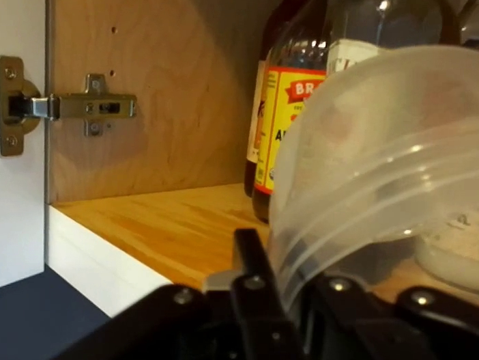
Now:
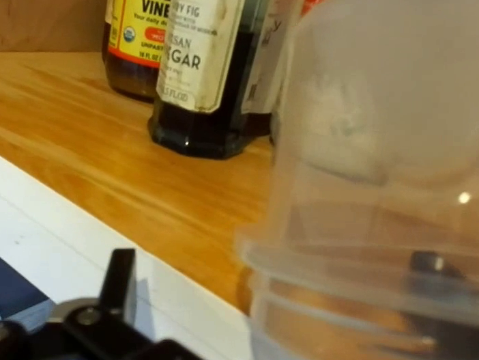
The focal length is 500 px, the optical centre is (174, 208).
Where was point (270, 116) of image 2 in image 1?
[414, 239]
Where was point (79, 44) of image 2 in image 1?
[222, 178]
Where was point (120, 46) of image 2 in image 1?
[266, 184]
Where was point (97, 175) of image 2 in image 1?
hidden
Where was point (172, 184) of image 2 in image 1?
hidden
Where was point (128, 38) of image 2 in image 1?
[273, 177]
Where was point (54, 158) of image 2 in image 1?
hidden
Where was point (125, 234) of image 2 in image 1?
hidden
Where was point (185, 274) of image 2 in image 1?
out of view
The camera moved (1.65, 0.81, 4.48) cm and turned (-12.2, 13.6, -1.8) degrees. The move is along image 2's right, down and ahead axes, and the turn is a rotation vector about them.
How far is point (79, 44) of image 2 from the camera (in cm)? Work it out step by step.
Same point in image 1: (222, 178)
Lens distortion: small
With the camera's turn undone = (222, 178) rotated by (12.2, -13.6, 1.8) degrees = (105, 67)
Parallax in x = 105 - 79 = 26 px
Pixels from centre = 105 - 174 = -69 px
Depth = (focal length * move right - pixels from centre * move ahead) / parallax = (500 * 1.65 - (-69) * 4.48) / 26 = (825 - (-309.12)) / 26 = 1134.12 / 26 = 43.6 cm
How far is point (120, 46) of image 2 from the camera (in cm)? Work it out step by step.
Same point in image 1: (266, 184)
Lens distortion: small
With the camera's turn undone = (266, 184) rotated by (12.2, -13.6, 1.8) degrees = (149, 76)
Parallax in y = 76 - 46 = 30 px
Pixels from centre = 76 - 208 = -132 px
Depth = (focal length * move down - pixels from centre * move ahead) / parallax = (500 * 0.81 - (-132) * 4.48) / 30 = (405 - (-591.36)) / 30 = 996.36 / 30 = 33.2 cm
